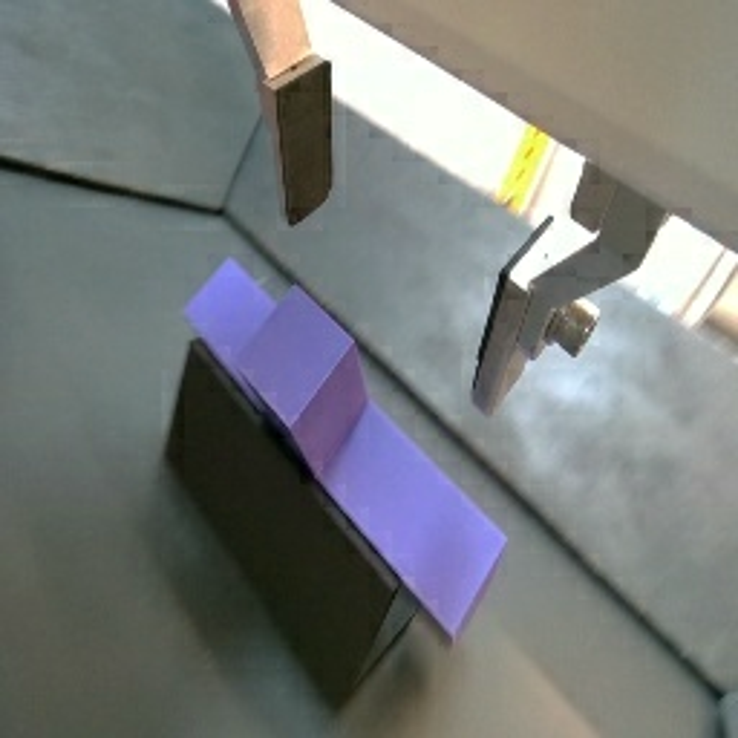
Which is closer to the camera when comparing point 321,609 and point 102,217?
point 321,609

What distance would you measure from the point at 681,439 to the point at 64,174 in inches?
20.95

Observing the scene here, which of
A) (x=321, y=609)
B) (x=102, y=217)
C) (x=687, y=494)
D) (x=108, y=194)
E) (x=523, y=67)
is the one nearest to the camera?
(x=523, y=67)

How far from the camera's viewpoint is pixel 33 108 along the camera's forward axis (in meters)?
0.365

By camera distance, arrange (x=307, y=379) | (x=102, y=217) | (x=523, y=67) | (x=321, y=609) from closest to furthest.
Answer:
1. (x=523, y=67)
2. (x=307, y=379)
3. (x=321, y=609)
4. (x=102, y=217)

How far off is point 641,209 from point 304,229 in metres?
0.440

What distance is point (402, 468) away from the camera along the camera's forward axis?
0.162 meters

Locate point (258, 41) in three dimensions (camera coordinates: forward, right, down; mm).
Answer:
(128, -29, -71)

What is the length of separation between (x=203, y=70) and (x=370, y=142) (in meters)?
0.199

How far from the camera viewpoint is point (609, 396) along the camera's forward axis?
372mm

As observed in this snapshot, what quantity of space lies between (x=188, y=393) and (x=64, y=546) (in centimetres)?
6.3

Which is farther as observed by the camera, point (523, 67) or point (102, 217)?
point (102, 217)

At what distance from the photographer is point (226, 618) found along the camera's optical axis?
169mm

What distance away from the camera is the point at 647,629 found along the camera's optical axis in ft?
1.008

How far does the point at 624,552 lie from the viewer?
325 mm

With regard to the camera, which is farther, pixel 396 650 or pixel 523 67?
pixel 396 650

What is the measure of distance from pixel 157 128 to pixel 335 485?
415 millimetres

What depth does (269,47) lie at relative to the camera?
5.11 inches

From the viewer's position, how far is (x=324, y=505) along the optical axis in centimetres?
16.1

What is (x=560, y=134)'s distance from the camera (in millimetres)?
68

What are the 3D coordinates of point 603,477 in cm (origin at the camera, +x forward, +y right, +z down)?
(34.7, 18.9, 6.1)

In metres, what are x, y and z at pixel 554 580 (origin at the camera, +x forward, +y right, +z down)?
(0.297, 0.129, 0.104)

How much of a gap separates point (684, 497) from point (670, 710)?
4.97 inches
